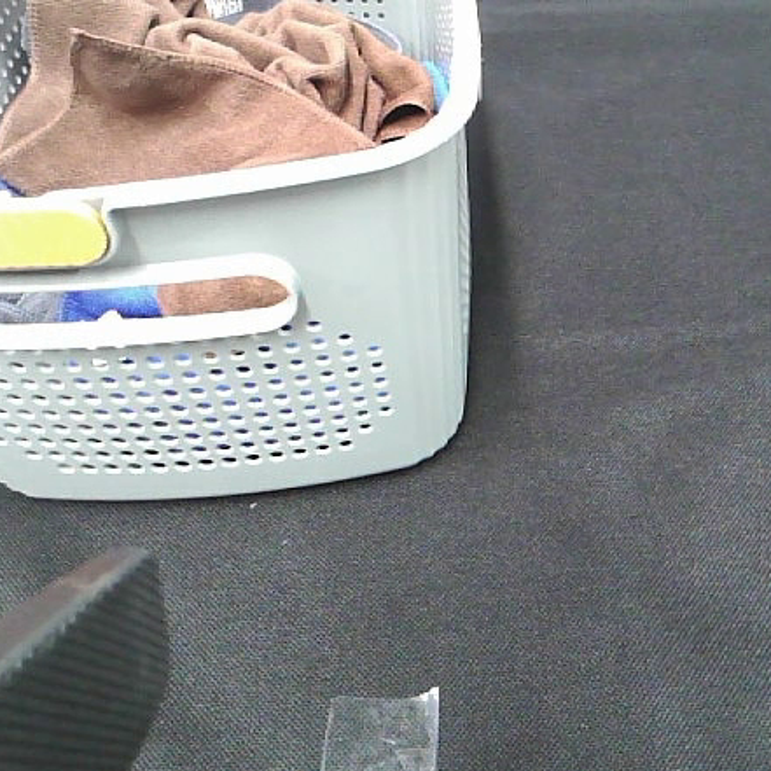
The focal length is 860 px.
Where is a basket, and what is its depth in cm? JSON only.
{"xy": [301, 226], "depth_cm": 28.3}
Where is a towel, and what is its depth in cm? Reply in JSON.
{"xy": [229, 79], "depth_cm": 45.5}
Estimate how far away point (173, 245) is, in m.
0.278
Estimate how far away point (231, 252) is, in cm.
28.5
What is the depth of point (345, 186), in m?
0.275
